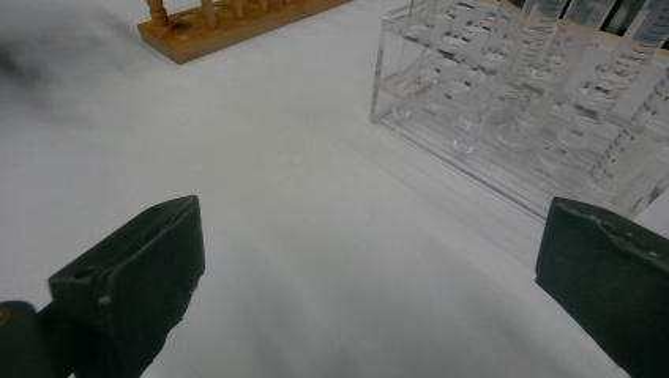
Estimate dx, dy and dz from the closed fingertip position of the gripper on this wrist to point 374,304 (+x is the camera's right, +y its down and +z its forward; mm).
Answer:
(10, 44, 42)

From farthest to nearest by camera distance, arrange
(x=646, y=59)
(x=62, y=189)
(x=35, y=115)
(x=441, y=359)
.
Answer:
(x=35, y=115) > (x=62, y=189) > (x=646, y=59) > (x=441, y=359)

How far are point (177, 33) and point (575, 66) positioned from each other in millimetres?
301

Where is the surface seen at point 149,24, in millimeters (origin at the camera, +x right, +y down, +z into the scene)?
(-169, -152, 312)

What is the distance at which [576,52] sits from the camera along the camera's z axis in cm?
16.7

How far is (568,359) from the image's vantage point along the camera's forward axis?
13.9 centimetres

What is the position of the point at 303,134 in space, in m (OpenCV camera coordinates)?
(-0.020, -0.038, 0.235)

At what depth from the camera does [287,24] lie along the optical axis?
357mm

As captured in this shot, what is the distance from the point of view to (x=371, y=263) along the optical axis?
6.63 inches

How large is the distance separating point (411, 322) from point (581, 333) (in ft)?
0.241

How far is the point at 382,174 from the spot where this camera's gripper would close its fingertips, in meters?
0.102

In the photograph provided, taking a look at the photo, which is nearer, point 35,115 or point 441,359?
point 441,359

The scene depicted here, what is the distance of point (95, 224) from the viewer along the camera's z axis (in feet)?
0.590

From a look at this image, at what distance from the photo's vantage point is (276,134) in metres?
0.235

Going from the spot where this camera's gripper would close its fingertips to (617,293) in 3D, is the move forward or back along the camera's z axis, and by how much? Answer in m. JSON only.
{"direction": "back", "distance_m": 0.046}

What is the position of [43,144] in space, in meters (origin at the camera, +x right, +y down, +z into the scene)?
(-0.190, -0.030, 0.222)

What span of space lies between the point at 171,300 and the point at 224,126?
0.611 feet

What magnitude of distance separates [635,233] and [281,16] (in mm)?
353

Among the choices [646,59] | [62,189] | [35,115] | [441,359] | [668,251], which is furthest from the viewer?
[35,115]

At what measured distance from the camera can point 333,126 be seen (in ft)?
0.796

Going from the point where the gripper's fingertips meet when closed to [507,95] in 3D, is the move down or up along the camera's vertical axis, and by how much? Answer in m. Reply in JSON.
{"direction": "up", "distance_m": 0.056}

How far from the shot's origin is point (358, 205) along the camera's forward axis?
0.634 ft

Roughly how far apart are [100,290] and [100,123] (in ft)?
0.760

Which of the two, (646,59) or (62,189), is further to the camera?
(62,189)

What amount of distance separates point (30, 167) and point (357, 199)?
0.654 ft

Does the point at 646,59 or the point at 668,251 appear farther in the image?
the point at 646,59

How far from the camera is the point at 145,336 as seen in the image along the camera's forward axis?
6.3 cm
